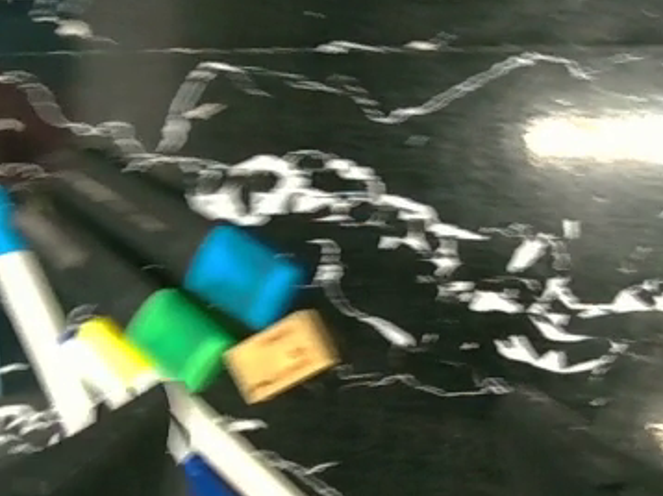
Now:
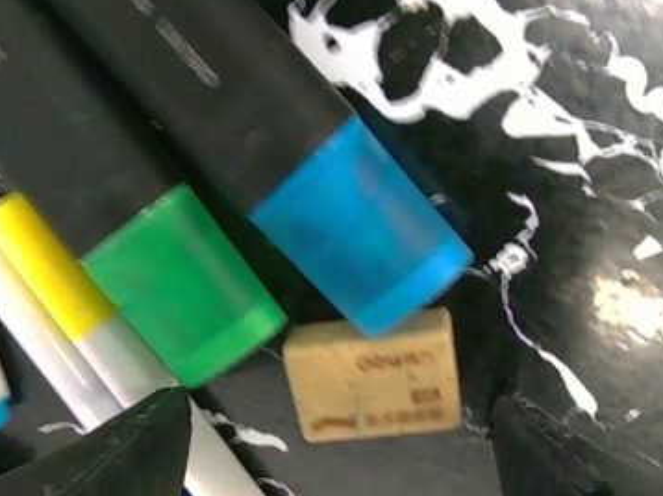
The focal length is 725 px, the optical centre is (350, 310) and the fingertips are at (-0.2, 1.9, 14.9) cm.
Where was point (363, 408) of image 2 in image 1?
[270, 370]
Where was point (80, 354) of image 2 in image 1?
[132, 392]
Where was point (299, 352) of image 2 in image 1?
[233, 352]
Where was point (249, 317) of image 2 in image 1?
[206, 341]
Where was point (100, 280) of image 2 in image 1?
[133, 343]
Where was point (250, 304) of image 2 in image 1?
[207, 334]
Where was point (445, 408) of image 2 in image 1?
[310, 356]
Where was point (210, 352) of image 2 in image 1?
[190, 365]
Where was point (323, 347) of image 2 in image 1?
[243, 344]
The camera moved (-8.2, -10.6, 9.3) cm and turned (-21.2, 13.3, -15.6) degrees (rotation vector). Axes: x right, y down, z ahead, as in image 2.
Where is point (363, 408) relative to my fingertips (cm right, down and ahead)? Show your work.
Match in image 1: (270, 370)
Lens distortion: small
Without the rotation = (270, 370) rotated by (21.2, -13.3, 15.6) degrees = (108, 41)
Parallax in y = 41 − 408 = -367 px
Pixels from centre = 41 − 310 = -269 px
Depth = (focal length × move down − pixels from centre × move ahead) ÷ parallax = (725 × (-10.6) − (-269) × 9.3) ÷ (-367) = (-7685 − (-2501.7)) ÷ (-367) = -5183.3 ÷ (-367) = 14.1 cm
Right of the camera = (x − centre x) × depth ÷ focal length = (363 − 350) × 14.1 ÷ 725 = 0.3 cm
Down from the camera = (y − centre y) × depth ÷ focal length = (408 − 310) × 14.1 ÷ 725 = 1.9 cm
From the fingertips = (right, down, depth) − fingertips = (0.3, 1.9, 14.1) − (-0.2, 1.9, 14.9) = (0.5, 0.0, -0.8) cm
Between the fingers? yes
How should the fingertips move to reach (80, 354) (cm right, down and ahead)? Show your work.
Match in image 1: (132, 392)
Lens distortion: small
Without the rotation = (132, 392) rotated by (21.2, -13.3, 15.6) degrees = (-61, 16)
Parallax in y = 16 − 354 = -338 px
Pixels from centre = 16 − 310 = -294 px
Depth = (focal length × move down − pixels from centre × move ahead) ÷ parallax = (725 × (-10.6) − (-294) × 9.3) ÷ (-338) = (-7685 − (-2734.2)) ÷ (-338) = -4950.8 ÷ (-338) = 14.6 cm
Right of the camera = (x − centre x) × depth ÷ focal length = (80 − 350) × 14.6 ÷ 725 = -5.4 cm
Down from the camera = (y − centre y) × depth ÷ focal length = (354 − 310) × 14.6 ÷ 725 = 0.9 cm
From the fingertips = (right, down, depth) − fingertips = (-5.4, 0.9, 14.6) − (-0.2, 1.9, 14.9) = (-5.2, -1.0, -0.3) cm
Between the fingers? no
